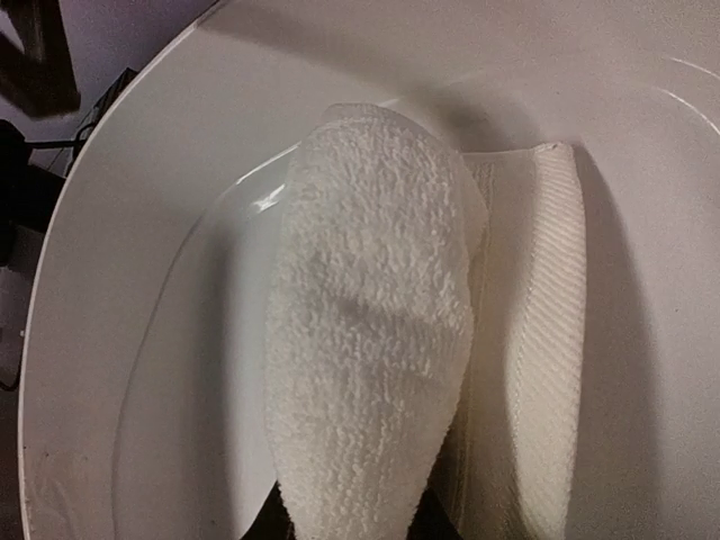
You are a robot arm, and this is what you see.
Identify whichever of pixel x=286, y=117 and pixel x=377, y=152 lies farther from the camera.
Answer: pixel x=286, y=117
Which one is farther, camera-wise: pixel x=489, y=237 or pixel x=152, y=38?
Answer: pixel x=152, y=38
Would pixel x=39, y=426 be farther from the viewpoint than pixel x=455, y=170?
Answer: yes
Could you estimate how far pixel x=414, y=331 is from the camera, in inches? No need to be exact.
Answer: 3
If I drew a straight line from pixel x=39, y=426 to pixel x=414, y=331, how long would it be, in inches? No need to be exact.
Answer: 6
